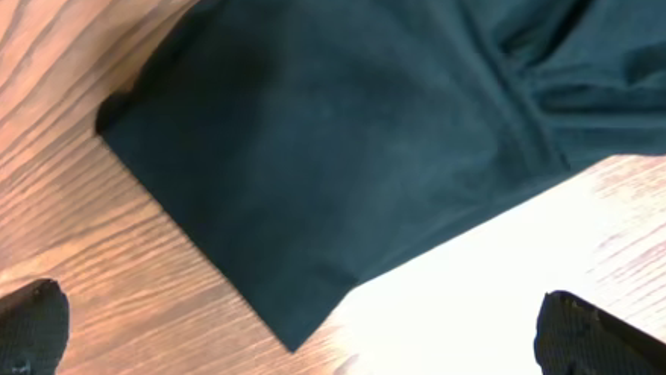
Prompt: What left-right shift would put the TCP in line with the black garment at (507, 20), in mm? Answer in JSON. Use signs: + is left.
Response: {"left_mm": -103}

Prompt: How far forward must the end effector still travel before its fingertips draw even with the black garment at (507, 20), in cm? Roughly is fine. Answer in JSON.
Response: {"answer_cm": 18}

